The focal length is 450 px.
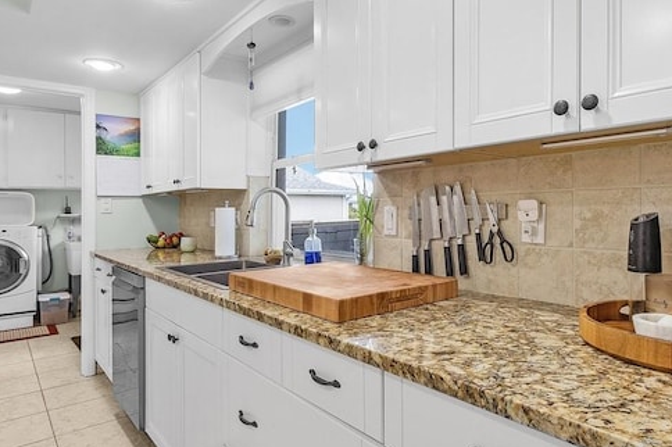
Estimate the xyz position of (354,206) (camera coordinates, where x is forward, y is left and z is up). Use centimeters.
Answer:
(202, -9, 8)

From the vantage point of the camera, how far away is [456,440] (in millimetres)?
763

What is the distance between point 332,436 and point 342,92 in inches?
42.5

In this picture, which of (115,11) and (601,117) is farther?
(115,11)

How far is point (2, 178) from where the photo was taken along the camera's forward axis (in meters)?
4.76

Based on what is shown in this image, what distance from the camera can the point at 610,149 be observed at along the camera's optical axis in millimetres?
1150

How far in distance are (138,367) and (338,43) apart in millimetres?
1844

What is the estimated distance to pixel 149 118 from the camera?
3.55m

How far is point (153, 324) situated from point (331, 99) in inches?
54.3

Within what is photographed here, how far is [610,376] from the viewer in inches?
28.7

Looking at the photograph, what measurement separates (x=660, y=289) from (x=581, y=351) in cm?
29

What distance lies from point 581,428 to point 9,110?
5.75m

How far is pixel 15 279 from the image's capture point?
4801 mm

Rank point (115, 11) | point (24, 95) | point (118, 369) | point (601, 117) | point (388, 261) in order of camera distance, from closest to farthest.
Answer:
point (601, 117) < point (388, 261) < point (115, 11) < point (118, 369) < point (24, 95)

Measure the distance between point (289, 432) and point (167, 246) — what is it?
2647 millimetres

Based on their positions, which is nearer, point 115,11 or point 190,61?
point 115,11

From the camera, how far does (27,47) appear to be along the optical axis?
2.74 meters

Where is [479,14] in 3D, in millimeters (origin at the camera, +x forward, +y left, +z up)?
(1100, -363, 526)

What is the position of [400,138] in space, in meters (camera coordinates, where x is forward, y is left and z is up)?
(1.33, -0.20, 0.26)

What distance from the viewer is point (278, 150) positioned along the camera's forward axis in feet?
9.52

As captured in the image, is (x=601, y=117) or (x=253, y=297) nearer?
(x=601, y=117)

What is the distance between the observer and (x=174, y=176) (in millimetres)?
3122

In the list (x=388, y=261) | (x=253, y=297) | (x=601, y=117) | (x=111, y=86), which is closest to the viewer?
(x=601, y=117)
